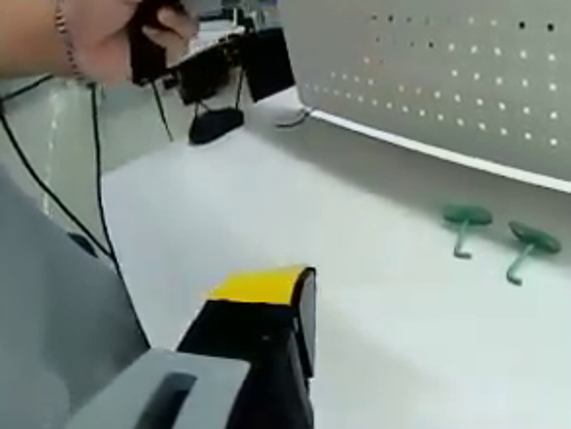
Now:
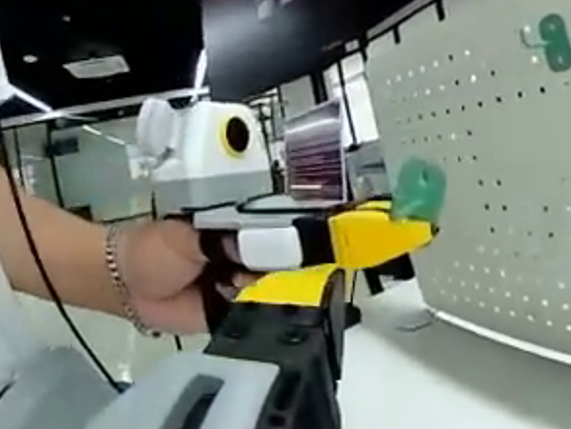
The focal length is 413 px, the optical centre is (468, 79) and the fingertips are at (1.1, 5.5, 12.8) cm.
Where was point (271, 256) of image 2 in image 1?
out of view
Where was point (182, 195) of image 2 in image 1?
out of view
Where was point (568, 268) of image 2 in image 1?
[443, 76]
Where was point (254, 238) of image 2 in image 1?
out of view
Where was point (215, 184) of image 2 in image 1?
out of view
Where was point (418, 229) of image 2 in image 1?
out of view
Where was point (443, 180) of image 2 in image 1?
out of view
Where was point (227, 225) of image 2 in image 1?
out of view
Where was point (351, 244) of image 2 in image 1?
out of view
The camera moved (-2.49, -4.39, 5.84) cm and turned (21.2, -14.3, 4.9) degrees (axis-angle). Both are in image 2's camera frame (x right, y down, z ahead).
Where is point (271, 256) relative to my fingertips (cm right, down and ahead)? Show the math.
Match in image 1: out of view, so can't triangulate
Depth ~ 17.4 cm
Right of the camera ~ -9.7 cm
Down from the camera ~ 8.7 cm
Offset = (right, down, depth) - fingertips = (-9.7, 8.7, 17.4) - (1.1, 5.5, 12.8) = (-10.8, 3.2, 4.6) cm
Would the fingertips close on that exact spot? no
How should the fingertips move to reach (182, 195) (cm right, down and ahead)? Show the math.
Match in image 1: out of view, so can't triangulate
Depth ~ 18.6 cm
Right of the camera ~ -16.2 cm
Down from the camera ~ 6.6 cm
Offset = (right, down, depth) - fingertips = (-16.2, 6.6, 18.6) - (1.1, 5.5, 12.8) = (-17.3, 1.1, 5.8) cm
Would the fingertips close on that exact spot? no
